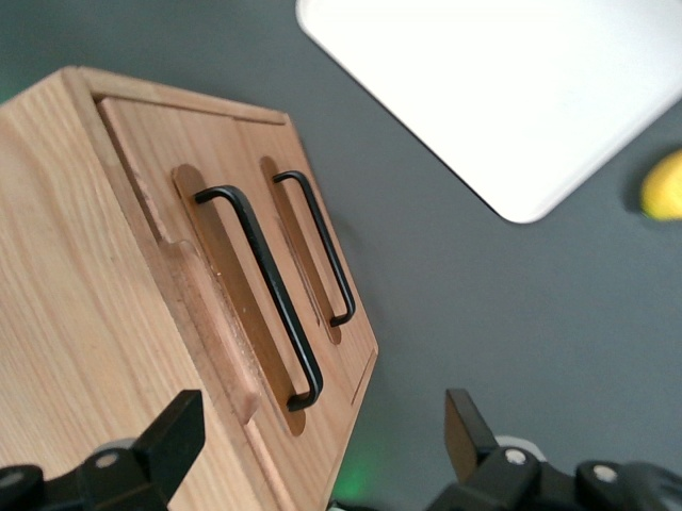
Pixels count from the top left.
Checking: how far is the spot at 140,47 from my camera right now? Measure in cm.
roughly 54.9 cm
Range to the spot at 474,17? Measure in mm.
roughly 445 mm
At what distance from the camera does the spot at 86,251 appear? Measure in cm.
roughly 23.1 cm
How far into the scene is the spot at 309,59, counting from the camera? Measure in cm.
roughly 49.9 cm
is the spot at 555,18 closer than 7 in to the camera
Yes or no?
no
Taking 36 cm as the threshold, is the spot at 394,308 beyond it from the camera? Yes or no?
yes
